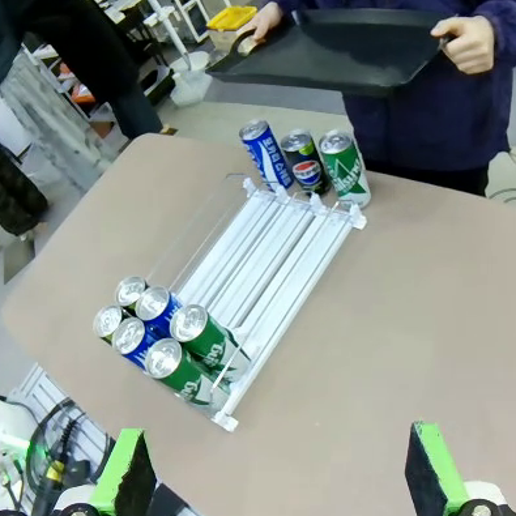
Query: Tell me the width of the green can at 203,336 in the real world.
Result: approx. 0.051 m
Query: Which one's further back, the tray at 348,51 or the green can at 203,336?
Result: the tray
